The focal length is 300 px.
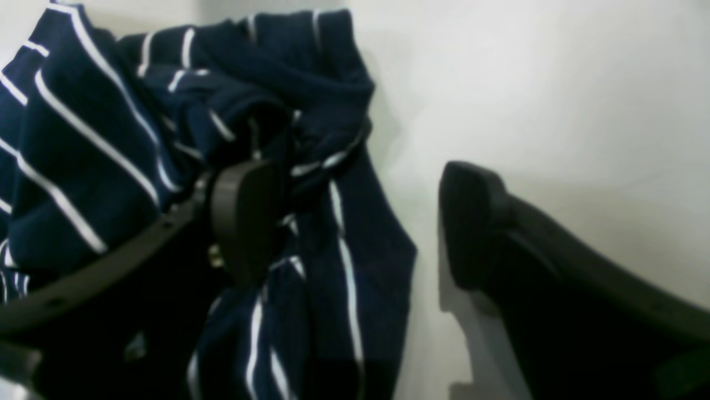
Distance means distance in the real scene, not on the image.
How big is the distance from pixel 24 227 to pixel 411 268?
0.412 feet

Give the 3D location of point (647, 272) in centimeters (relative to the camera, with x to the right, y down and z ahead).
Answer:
(9.7, 2.4, 9.9)

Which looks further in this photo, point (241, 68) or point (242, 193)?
point (241, 68)

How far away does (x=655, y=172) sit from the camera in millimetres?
99

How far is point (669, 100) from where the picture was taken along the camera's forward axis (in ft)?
0.320

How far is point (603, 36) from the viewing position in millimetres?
102

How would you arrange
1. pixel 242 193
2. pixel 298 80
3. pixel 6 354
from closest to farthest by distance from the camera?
pixel 6 354
pixel 242 193
pixel 298 80

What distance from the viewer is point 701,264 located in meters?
0.095

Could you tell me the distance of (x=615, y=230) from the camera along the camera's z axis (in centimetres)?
10.2

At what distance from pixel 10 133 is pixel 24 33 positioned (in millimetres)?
105

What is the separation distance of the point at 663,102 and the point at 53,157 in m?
0.194

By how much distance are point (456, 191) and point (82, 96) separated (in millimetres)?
119

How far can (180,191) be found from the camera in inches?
3.67

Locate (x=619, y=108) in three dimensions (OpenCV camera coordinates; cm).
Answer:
(8.9, -3.1, 10.1)

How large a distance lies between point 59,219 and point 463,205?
122 mm

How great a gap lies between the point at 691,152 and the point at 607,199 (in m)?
0.028

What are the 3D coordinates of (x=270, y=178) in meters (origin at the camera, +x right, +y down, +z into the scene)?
(-0.024, -0.006, 0.088)

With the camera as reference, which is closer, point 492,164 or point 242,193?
point 242,193

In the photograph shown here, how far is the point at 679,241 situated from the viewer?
0.318 ft

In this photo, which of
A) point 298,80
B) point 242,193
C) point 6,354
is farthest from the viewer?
point 298,80

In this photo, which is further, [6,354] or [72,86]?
[72,86]

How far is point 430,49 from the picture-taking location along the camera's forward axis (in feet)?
0.388

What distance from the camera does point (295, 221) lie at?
0.117 m
